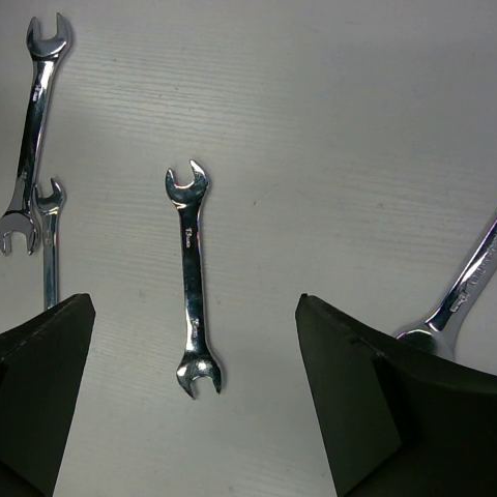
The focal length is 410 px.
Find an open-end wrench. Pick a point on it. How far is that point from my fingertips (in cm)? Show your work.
Where the fingertips would meet: at (192, 304), depth ~ 14.9 cm
Open-end wrench: at (197, 364), depth ~ 27.3 cm
Ahead = object depth - fingertip depth = 27.3 - 14.9 = 12.4 cm
Right of the fingertips ~ 0.4 cm
Down from the fingertips ~ 5.8 cm
Straight-line distance = sqrt(ahead**2 + right**2 + down**2) = sqrt(12.4**2 + 0.4**2 + 5.8**2) = 13.7 cm
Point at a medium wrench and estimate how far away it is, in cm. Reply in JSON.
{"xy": [434, 335], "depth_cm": 23.6}
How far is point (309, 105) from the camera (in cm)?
24.6
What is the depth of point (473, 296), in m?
0.23
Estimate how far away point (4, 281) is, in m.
0.31
